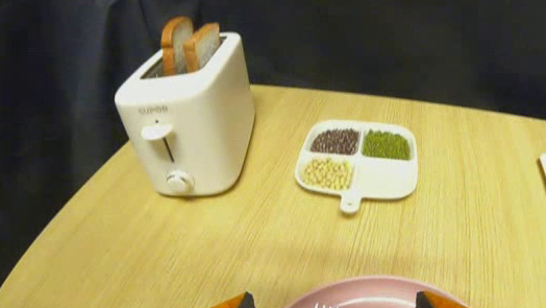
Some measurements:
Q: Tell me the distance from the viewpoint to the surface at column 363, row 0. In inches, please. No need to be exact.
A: The depth is 23 in.
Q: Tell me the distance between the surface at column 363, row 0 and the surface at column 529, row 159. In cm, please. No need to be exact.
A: Close to 45 cm.
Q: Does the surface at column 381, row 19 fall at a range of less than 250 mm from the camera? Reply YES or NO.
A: NO
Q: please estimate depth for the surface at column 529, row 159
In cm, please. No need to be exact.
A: It's about 42 cm away.
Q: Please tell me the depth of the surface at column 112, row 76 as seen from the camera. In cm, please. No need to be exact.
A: 80 cm from the camera.
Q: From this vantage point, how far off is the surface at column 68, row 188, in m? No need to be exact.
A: Its depth is about 0.85 m.
